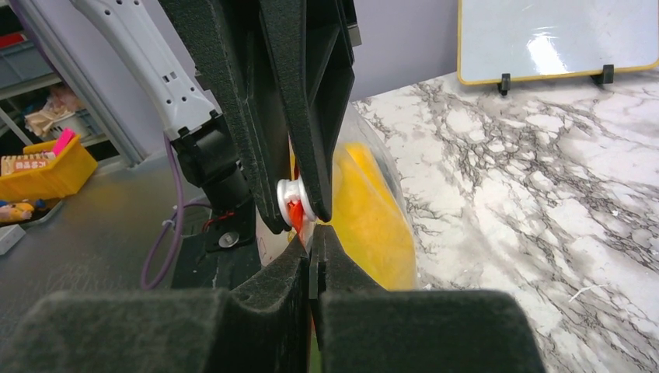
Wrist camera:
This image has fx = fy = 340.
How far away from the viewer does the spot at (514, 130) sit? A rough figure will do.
The camera sees the spot at (514, 130) at a depth of 52 cm.

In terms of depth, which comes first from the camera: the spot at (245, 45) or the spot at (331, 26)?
Looking at the spot at (245, 45) and the spot at (331, 26), what sits nearer the lens is the spot at (245, 45).

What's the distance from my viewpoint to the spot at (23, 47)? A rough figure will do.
The spot at (23, 47) appears at a camera distance of 169 cm.

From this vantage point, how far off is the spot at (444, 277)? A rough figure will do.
The spot at (444, 277) is at a depth of 35 cm.

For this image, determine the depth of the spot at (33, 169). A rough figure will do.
The range from the camera to the spot at (33, 169) is 66 cm.

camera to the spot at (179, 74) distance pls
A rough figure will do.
Judging by eye, the spot at (179, 74) is 42 cm from the camera.

